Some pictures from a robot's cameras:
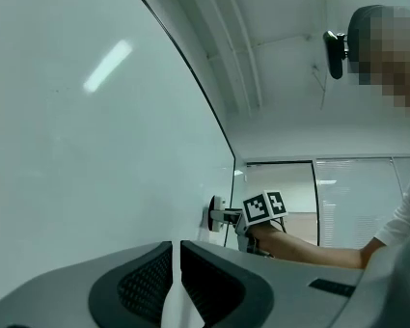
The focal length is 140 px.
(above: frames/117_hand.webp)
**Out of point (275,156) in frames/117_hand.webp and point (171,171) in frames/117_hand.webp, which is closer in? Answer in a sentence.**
Comparing how far point (275,156) in frames/117_hand.webp and point (171,171) in frames/117_hand.webp are from the camera, the nearer is point (171,171) in frames/117_hand.webp.

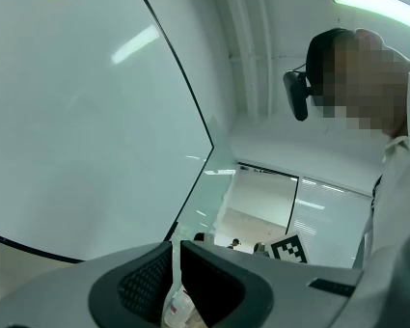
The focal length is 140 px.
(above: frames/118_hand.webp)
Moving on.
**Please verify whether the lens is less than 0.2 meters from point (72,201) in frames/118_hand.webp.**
no

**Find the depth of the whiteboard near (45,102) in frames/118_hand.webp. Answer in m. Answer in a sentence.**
From where the picture was taken, the whiteboard near (45,102) in frames/118_hand.webp is about 0.20 meters away.

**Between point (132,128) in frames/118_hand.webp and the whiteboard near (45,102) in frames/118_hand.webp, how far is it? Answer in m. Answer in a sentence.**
The 3D distance between the whiteboard near (45,102) in frames/118_hand.webp and point (132,128) in frames/118_hand.webp comes to 0.28 meters.

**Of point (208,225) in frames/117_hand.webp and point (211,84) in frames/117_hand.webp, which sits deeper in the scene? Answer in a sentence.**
Looking at point (208,225) in frames/117_hand.webp and point (211,84) in frames/117_hand.webp, the one further back is point (211,84) in frames/117_hand.webp.

